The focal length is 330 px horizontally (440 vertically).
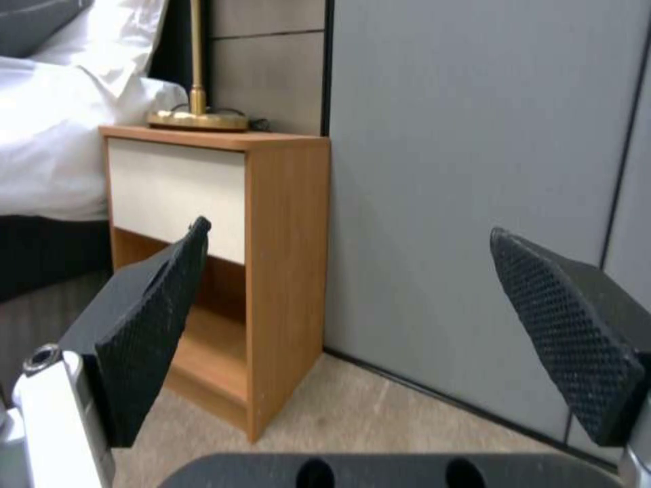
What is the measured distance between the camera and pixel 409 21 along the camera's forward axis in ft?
2.207

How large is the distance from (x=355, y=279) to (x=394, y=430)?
27.5 centimetres

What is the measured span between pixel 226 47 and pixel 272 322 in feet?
1.932

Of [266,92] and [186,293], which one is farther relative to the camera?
[266,92]

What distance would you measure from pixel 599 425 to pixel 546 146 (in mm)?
649

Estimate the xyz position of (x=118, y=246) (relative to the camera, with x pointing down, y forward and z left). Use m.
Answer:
(0.001, 0.742, 0.471)

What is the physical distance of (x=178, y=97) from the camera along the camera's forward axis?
34.32 inches

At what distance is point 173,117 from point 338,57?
1.217 ft

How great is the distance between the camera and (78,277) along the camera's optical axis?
30.73 inches

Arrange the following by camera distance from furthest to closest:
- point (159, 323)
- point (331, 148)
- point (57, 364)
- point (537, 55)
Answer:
point (331, 148) > point (537, 55) > point (159, 323) > point (57, 364)

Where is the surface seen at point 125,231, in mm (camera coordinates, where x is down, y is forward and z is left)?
(-25, 748, 457)

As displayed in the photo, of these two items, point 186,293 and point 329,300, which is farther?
point 329,300

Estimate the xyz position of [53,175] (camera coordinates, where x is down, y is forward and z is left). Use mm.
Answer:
(-101, 621, 519)

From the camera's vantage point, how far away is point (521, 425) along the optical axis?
0.700 meters

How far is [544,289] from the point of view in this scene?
0.300ft

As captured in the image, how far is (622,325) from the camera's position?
72 mm

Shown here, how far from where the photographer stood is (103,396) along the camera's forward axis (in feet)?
0.240

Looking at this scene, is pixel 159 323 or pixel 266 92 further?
pixel 266 92

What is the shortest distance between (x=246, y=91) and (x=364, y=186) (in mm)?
380

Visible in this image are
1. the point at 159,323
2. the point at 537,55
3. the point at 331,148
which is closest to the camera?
the point at 159,323

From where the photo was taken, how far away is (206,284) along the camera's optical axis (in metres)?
1.030

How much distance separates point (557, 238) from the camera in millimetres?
616

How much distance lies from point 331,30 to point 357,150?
211 mm
